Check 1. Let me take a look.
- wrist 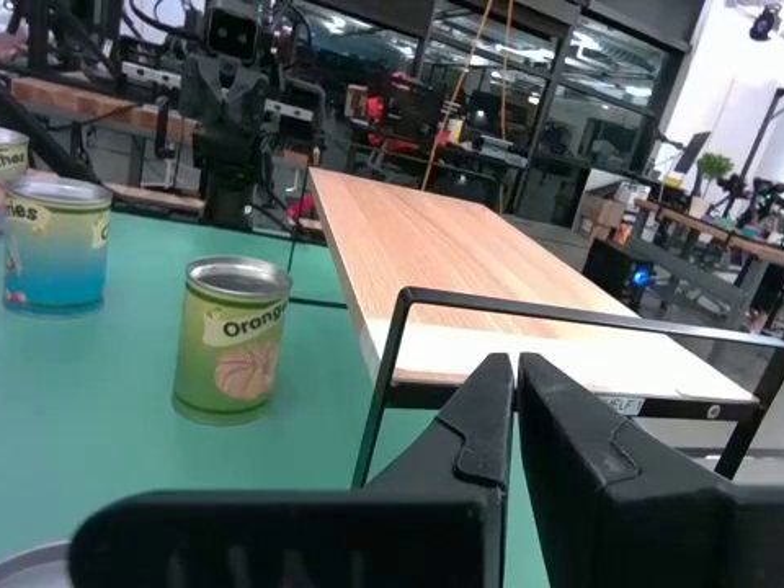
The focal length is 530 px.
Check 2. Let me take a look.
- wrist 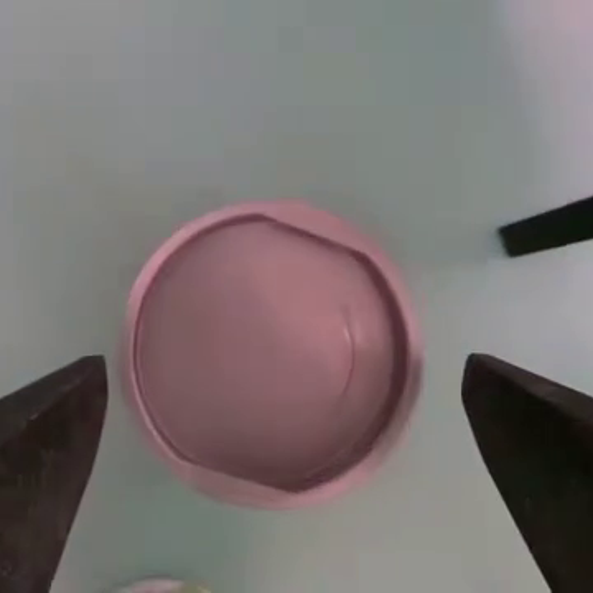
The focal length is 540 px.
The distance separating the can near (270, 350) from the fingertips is 1.1 cm.
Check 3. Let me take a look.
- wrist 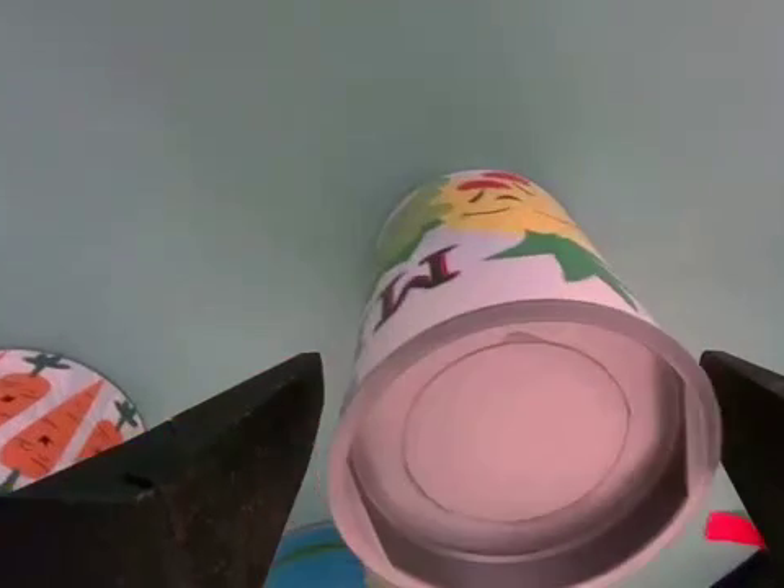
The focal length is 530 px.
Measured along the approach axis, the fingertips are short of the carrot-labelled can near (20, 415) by 1.8 cm.
